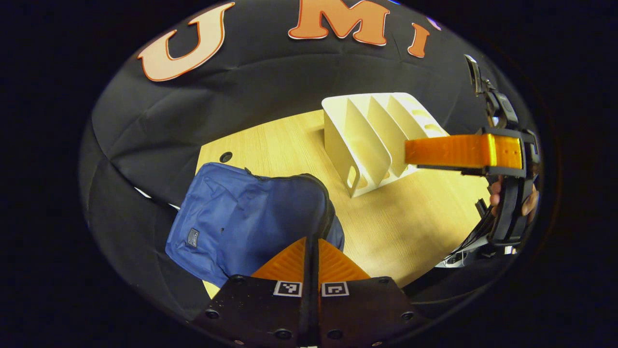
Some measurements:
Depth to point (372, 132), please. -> 34.7 centimetres.
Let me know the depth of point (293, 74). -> Around 41.0 centimetres.
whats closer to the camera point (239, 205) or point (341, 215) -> Point (239, 205) is closer.
